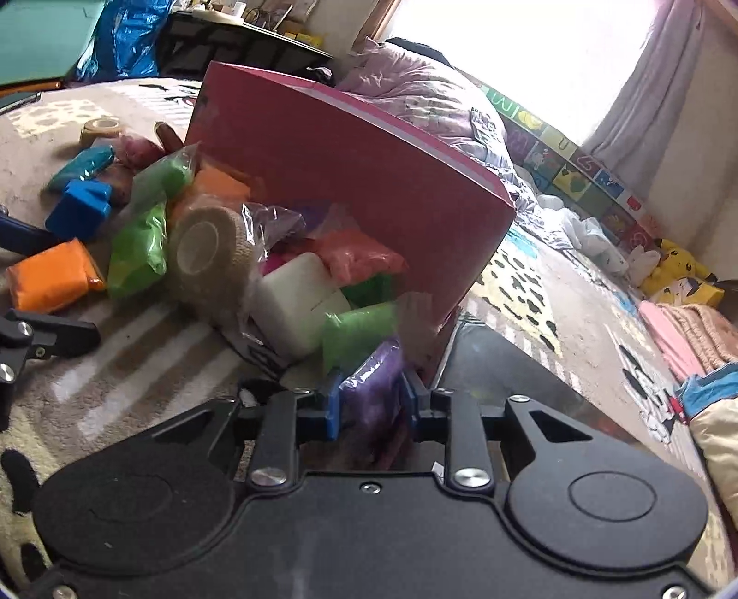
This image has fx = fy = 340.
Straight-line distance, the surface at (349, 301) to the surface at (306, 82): 34 cm.
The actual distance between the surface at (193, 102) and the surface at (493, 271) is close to 56 cm.
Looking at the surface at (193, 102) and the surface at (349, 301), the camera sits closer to the surface at (349, 301).
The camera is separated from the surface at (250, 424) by 8 cm.
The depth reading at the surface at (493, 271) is 43 cm.
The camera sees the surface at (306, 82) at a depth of 37 cm.
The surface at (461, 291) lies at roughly 24 cm from the camera.
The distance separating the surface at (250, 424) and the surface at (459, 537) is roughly 6 cm.
